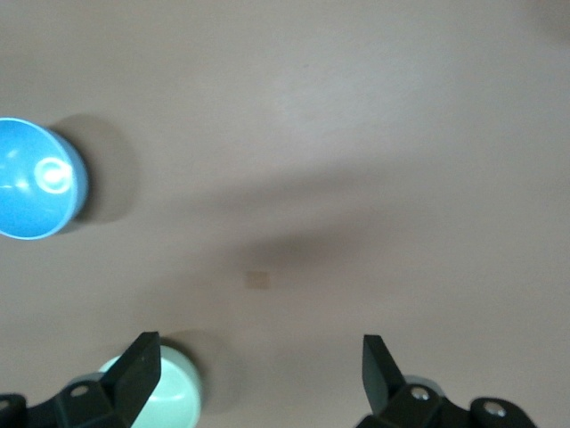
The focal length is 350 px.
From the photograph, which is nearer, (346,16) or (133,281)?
(346,16)

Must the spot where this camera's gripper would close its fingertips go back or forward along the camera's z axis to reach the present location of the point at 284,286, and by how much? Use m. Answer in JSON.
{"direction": "forward", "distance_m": 0.275}

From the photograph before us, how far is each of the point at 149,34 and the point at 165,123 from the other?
0.100 m

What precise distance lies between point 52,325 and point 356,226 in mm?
437

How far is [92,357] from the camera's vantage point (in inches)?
18.91

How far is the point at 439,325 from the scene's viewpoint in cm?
43.3

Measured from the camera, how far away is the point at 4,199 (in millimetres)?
402

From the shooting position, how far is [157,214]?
0.432 meters

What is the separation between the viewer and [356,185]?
0.407 m

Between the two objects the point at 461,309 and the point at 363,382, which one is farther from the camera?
the point at 461,309

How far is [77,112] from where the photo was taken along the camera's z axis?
414mm

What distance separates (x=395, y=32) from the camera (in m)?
0.371

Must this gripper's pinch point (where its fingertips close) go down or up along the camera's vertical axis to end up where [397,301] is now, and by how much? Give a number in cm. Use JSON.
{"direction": "down", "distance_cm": 4.9}

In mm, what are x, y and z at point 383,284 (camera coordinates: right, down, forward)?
(120, 86, 428)

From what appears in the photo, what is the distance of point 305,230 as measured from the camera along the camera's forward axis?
1.385ft

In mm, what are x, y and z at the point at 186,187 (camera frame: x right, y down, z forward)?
(-124, -34, 423)

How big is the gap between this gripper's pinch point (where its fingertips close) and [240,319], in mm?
303

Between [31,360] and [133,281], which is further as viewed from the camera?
[31,360]

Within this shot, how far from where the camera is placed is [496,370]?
1.442ft

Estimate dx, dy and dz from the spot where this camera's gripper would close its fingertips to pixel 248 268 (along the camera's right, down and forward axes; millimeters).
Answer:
(-38, 8, 274)

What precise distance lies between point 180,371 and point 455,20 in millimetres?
509

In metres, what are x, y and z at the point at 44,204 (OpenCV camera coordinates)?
(-0.296, -0.013, 0.416)

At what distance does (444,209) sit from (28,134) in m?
0.489

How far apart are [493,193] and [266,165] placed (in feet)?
0.874

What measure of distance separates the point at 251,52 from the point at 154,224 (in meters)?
0.238

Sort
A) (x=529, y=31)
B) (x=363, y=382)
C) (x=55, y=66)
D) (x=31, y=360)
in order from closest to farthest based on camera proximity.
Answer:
(x=363, y=382), (x=529, y=31), (x=55, y=66), (x=31, y=360)

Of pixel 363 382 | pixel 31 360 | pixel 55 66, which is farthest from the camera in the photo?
pixel 31 360
